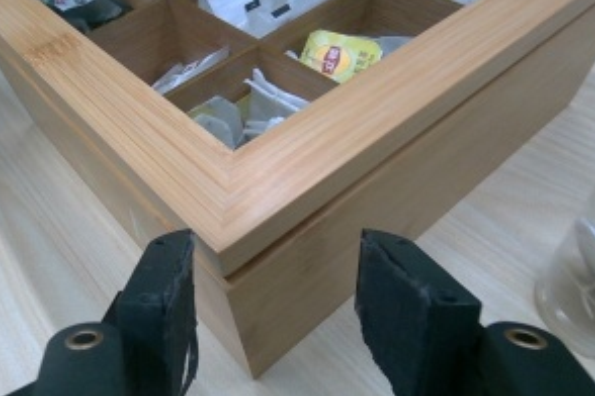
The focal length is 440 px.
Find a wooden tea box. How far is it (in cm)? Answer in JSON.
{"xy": [373, 158], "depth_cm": 12.2}
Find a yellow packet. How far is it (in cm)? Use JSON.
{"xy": [338, 55], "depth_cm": 18.6}
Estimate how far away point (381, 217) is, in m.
0.156
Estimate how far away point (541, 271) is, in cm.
18.5
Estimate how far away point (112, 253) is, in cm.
22.1
